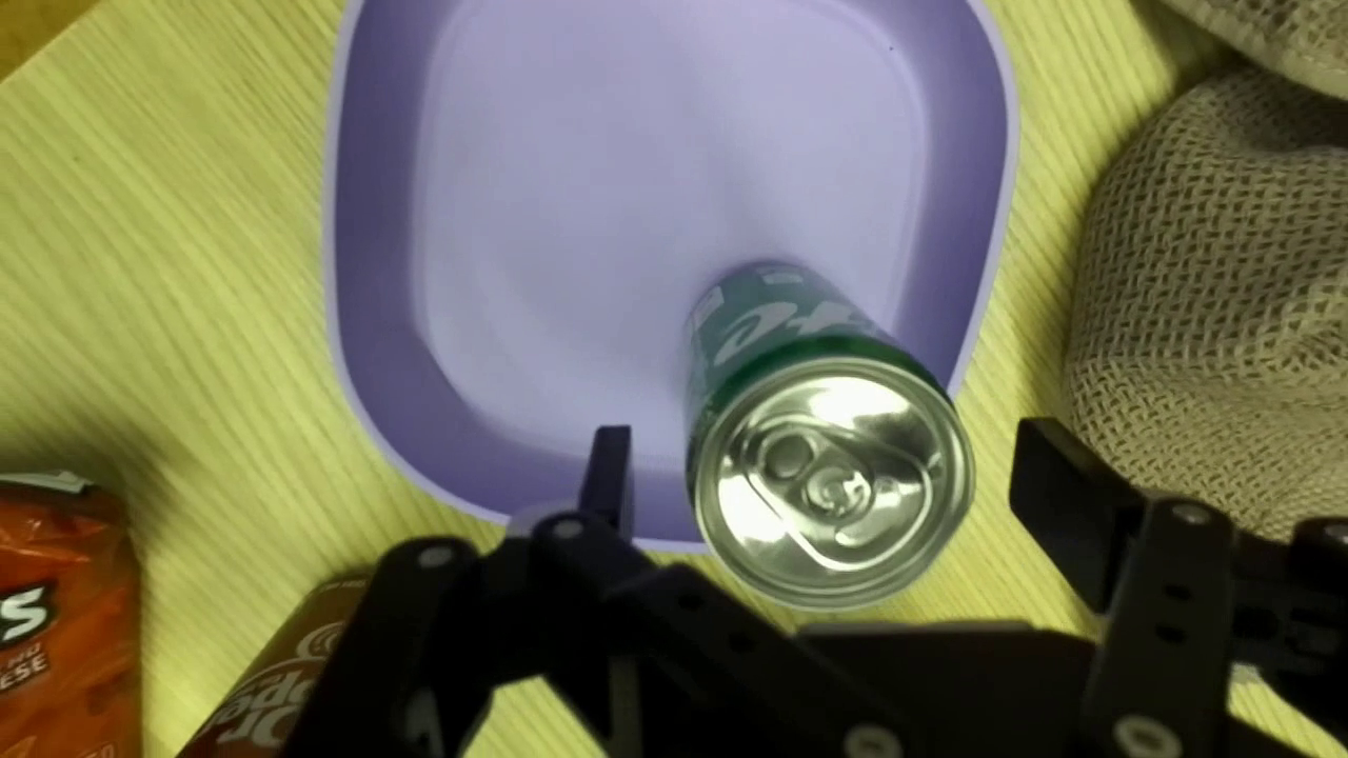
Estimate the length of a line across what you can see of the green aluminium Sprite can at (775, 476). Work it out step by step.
Actual size ≈ 5.4 cm
Edge pixels: (711, 549), (893, 344)
Apparent size = √((893 - 711)² + (549 - 344)²) = 274 px
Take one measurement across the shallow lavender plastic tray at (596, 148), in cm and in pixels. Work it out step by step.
Actual size ≈ 18.5 cm
Edge pixels: (326, 274), (992, 274)
Apparent size = 992 - 326 = 666 px
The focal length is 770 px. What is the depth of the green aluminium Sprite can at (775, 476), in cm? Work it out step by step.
Distance from the camera = focal length · actual size / apparent size = 770 · 5.4 / 274 = 15.2 cm
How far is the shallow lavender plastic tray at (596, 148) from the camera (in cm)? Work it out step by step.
Distance from the camera = focal length · actual size / apparent size = 770 · 18.5 / 666 = 21.4 cm
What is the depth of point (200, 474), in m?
0.259
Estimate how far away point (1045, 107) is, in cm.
23.4
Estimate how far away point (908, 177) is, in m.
0.236
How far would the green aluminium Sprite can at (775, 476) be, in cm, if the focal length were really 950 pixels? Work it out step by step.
Distance from the camera = focal length · actual size / apparent size = 950 · 5.4 / 274 = 18.7 cm
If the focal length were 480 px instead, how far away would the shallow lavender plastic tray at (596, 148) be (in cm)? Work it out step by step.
Distance from the camera = focal length · actual size / apparent size = 480 · 18.5 / 666 = 13.3 cm
